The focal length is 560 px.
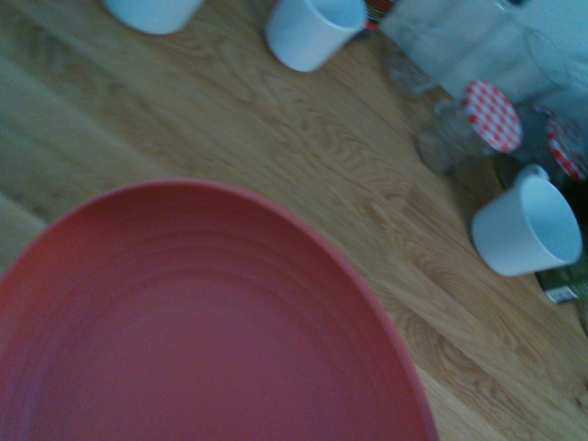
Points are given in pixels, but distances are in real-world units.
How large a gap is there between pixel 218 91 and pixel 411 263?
0.270m

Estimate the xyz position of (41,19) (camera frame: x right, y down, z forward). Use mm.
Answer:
(-200, -154, 444)

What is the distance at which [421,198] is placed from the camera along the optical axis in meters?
0.638

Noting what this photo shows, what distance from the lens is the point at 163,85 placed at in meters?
0.488

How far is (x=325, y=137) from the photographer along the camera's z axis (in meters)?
0.583

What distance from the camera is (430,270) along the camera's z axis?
61.3 cm

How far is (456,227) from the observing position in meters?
0.656

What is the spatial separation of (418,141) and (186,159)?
0.307m

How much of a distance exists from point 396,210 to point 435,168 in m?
0.088

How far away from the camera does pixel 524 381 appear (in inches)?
24.90

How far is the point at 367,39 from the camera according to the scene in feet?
2.220

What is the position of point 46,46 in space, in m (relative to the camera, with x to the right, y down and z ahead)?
(-0.194, -0.132, 0.438)

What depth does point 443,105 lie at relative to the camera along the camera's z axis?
2.386 ft

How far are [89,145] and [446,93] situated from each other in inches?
19.13

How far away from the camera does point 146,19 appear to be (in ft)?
1.569

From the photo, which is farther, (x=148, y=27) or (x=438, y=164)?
(x=438, y=164)

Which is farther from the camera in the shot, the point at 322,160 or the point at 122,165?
the point at 322,160

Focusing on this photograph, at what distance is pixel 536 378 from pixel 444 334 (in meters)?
0.145

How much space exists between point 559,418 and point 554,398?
0.89 inches

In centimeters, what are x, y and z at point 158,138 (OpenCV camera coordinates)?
(-11.4, -6.4, 46.6)
